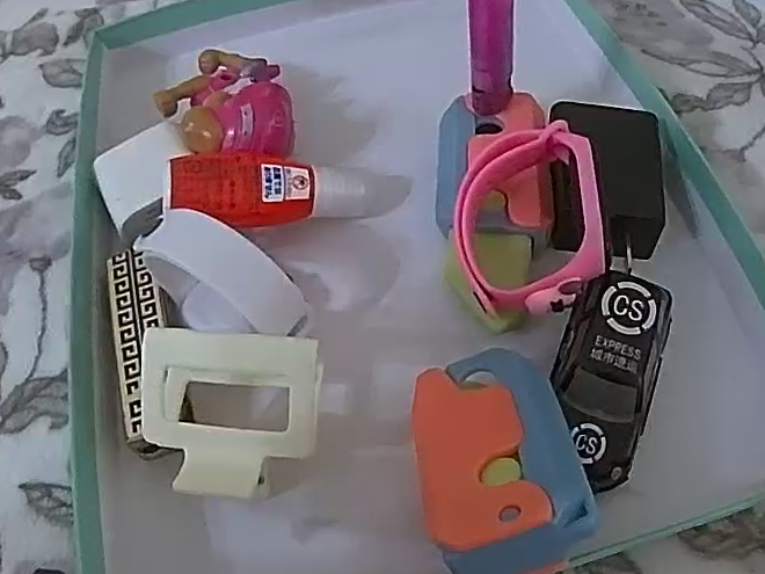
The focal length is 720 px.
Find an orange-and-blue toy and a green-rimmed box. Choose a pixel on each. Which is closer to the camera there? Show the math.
Orange-and-blue toy: at (508, 502), depth ~ 16.2 cm
Green-rimmed box: at (747, 423), depth ~ 21.1 cm
Compare the depths: 16.2 < 21.1
Closer: orange-and-blue toy
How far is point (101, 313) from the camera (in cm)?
25.6
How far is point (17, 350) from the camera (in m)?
0.27
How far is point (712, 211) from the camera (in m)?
0.23
